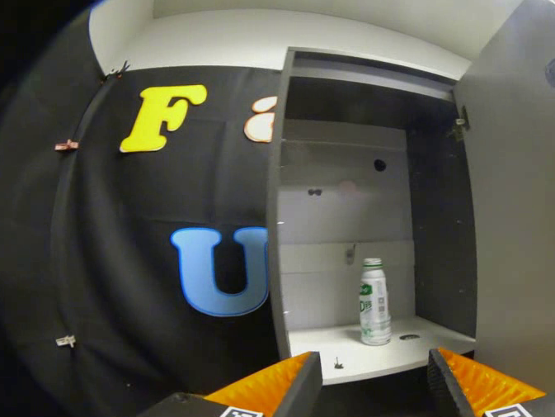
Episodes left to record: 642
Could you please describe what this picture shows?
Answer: A gripper with orange fingers faces an open grey cabinet holding a white and green bottle, beside a black curtain decorated with colourful letters.
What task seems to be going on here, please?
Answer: Possibly taking a bottle from, or placing it in, a cabinet
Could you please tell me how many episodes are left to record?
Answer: 642 episodes
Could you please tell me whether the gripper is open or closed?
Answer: Open
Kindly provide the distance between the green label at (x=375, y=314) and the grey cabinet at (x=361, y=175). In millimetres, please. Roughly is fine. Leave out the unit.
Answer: 408
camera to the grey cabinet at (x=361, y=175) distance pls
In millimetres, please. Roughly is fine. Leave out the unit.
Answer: 676
